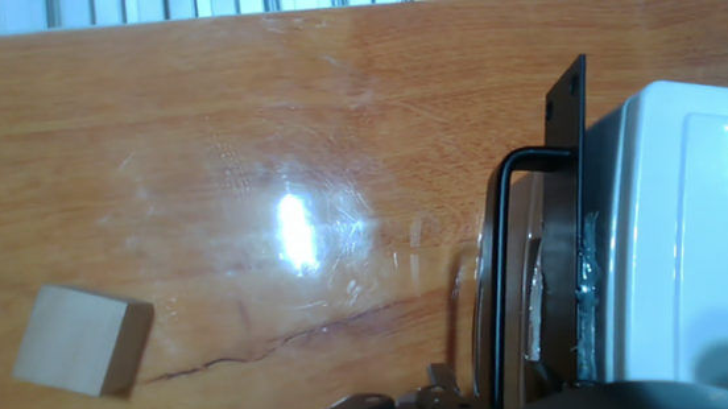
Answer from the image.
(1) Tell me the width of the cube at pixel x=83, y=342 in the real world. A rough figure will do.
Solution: 6 cm.
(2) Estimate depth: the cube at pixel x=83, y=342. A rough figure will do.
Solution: 31 cm.
